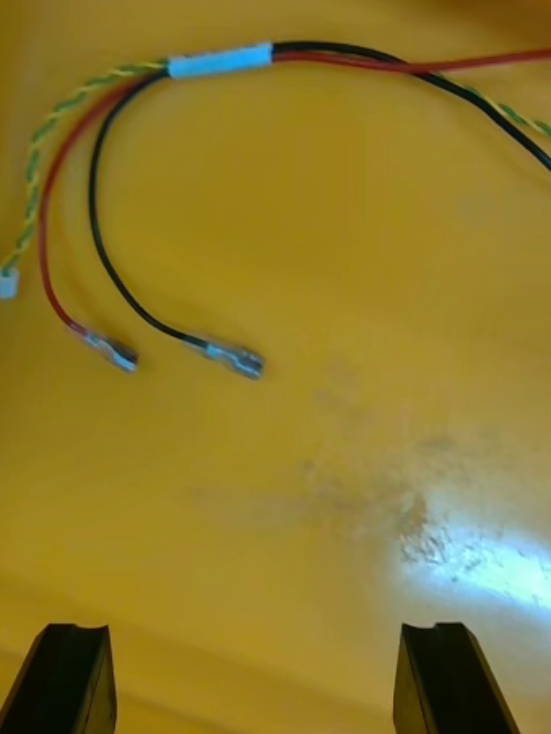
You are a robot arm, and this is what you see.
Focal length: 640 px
In the real scene, the spot at column 386, row 346 and the spot at column 267, row 395 are separated by 37 mm, point to point.
Measured in 3D, the distance from the spot at column 184, row 411 to the spot at column 537, row 502 is 110 mm.
Relative to the camera, the spot at column 517, row 155 sits at a depth of 151 mm.
The estimated depth of the spot at column 267, row 395 from the camera is 187 mm.
